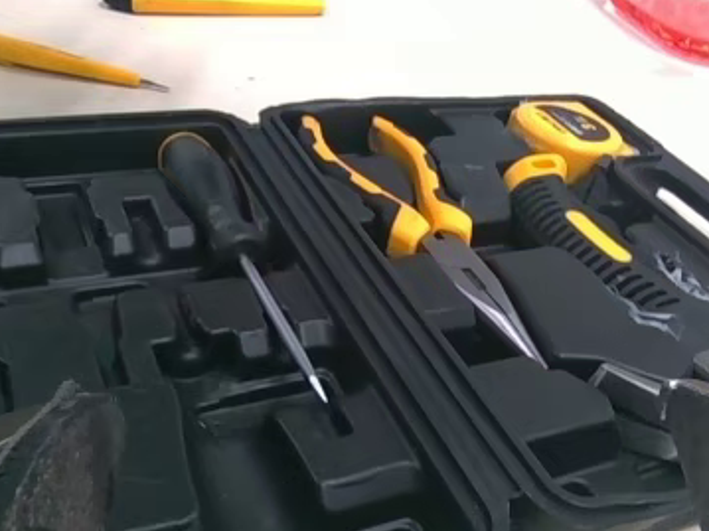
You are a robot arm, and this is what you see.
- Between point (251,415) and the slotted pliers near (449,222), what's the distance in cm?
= 11.6
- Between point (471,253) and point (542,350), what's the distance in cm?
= 5.1
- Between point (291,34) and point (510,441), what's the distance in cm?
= 36.7
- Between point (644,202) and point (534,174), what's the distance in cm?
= 4.9
